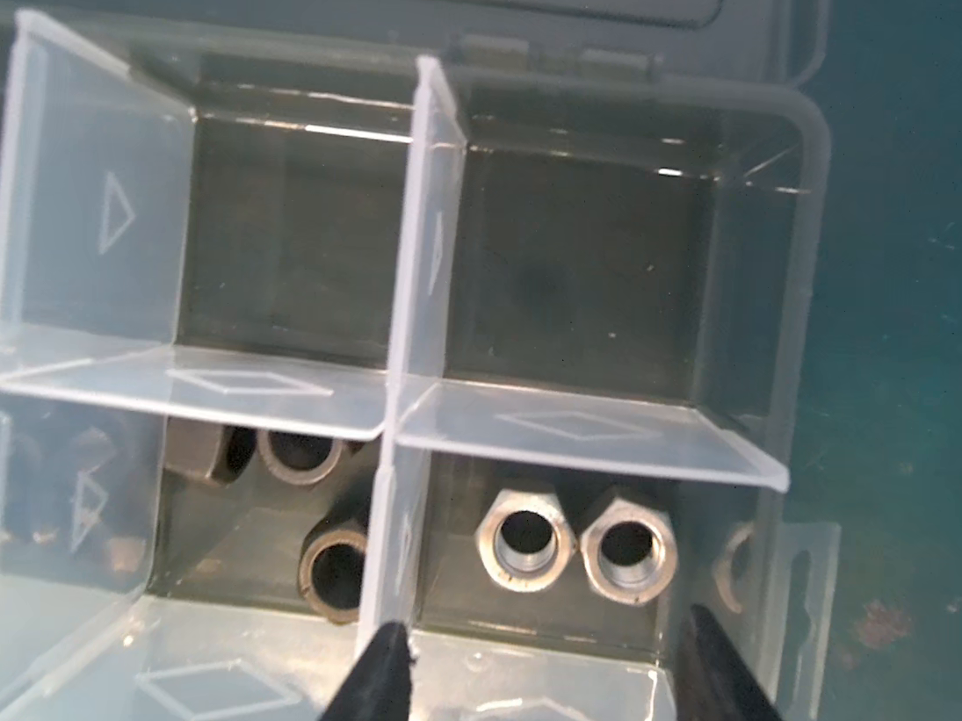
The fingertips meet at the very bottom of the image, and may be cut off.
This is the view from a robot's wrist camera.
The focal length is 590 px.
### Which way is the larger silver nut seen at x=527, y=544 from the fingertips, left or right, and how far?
Left by 0.2 cm

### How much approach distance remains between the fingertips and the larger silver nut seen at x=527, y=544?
5.6 cm

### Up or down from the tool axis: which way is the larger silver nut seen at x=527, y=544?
Down

